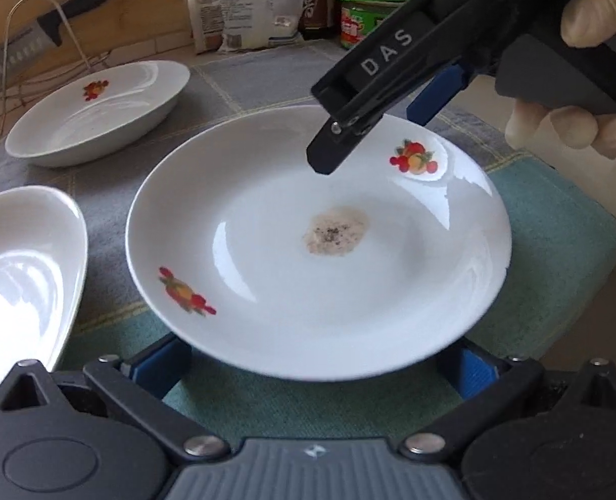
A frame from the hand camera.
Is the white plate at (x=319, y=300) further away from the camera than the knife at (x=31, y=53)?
No.
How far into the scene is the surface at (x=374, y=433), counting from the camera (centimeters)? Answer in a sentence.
The surface at (x=374, y=433) lies at roughly 12 cm from the camera.
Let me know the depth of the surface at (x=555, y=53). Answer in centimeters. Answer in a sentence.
The surface at (x=555, y=53) sits 12 cm from the camera.
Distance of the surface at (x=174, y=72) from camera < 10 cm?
No.
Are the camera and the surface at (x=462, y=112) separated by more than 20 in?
No.
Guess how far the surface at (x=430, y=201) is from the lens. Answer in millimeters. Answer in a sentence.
The camera is separated from the surface at (x=430, y=201) by 193 mm.
